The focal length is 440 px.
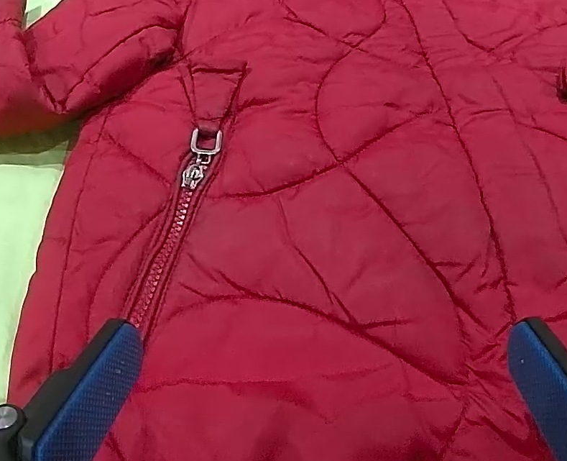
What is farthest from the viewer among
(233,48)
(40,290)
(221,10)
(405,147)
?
(221,10)

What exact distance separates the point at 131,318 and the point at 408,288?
0.129 m

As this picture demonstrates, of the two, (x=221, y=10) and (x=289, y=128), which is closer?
(x=289, y=128)

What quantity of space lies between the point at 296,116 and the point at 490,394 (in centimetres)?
18.4

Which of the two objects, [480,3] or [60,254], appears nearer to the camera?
[60,254]

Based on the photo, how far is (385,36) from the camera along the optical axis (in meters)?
0.303

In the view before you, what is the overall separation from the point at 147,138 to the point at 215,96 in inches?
1.93

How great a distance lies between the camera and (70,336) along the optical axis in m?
0.183

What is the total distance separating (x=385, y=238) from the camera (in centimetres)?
21.1

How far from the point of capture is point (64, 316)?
188mm

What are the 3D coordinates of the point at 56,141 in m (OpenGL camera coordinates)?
(-0.166, 0.061, -0.288)

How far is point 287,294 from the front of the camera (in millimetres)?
201

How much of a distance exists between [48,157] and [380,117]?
228 millimetres

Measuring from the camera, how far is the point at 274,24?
11.92 inches

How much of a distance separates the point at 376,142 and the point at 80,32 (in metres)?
0.232

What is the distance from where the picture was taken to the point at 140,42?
0.903 ft

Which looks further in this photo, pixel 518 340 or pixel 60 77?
pixel 60 77

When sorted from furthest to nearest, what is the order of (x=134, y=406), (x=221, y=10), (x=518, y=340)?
(x=221, y=10) → (x=134, y=406) → (x=518, y=340)

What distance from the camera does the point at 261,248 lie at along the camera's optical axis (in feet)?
0.696

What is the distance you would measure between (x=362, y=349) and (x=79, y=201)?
16.8 cm

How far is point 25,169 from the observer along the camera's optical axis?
0.908 ft

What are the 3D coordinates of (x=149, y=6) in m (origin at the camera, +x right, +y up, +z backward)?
(-0.111, 0.175, -0.311)

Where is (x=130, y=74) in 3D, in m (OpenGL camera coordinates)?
(-0.105, 0.103, -0.274)
